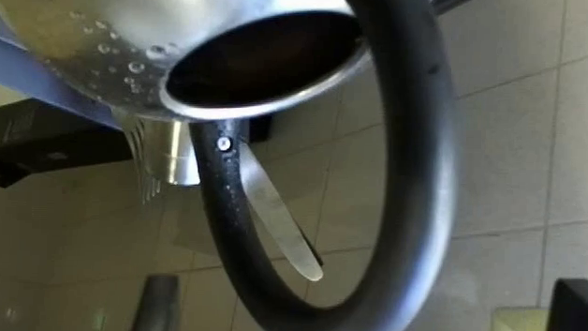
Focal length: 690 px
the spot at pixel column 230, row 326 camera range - 66.3 cm
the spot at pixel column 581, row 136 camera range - 43.8 cm
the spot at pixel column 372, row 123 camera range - 60.3 cm
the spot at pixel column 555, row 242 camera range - 42.3 cm
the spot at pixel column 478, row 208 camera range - 47.8 cm
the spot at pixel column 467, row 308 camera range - 45.5 cm
